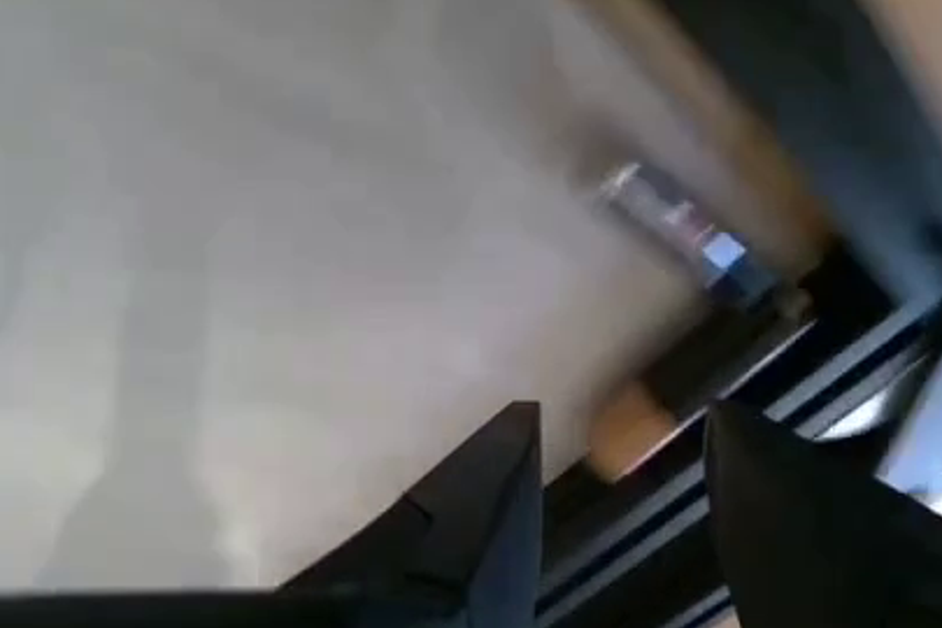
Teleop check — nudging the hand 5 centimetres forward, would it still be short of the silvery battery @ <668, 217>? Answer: no
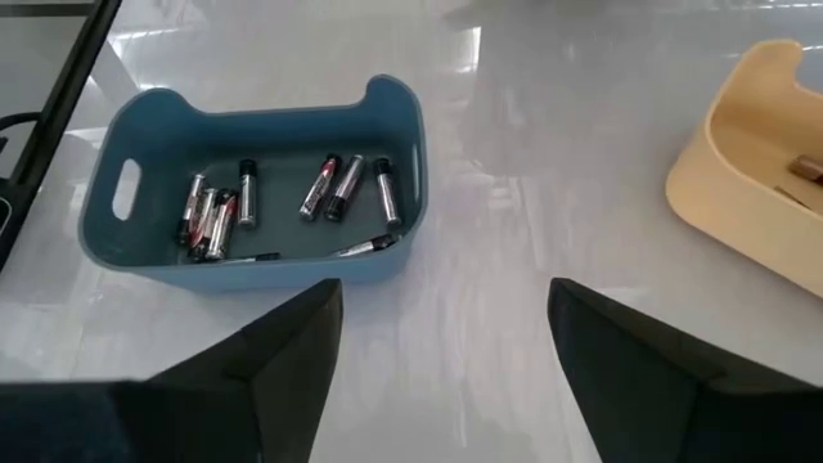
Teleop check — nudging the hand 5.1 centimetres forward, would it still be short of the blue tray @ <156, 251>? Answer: yes
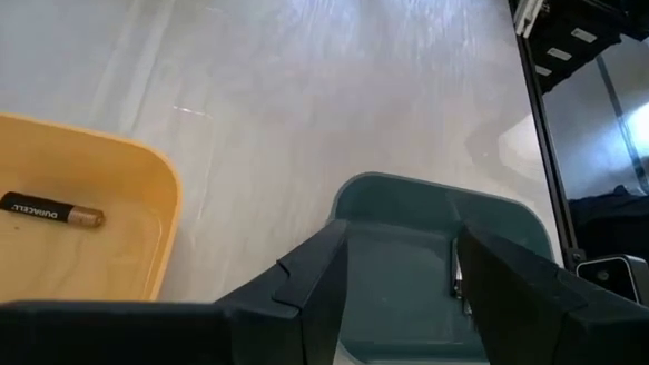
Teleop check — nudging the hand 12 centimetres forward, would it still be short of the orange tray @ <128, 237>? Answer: no
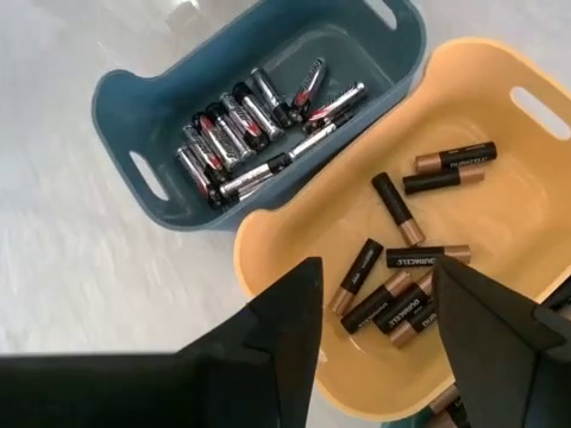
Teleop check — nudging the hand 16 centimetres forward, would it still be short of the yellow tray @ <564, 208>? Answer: no
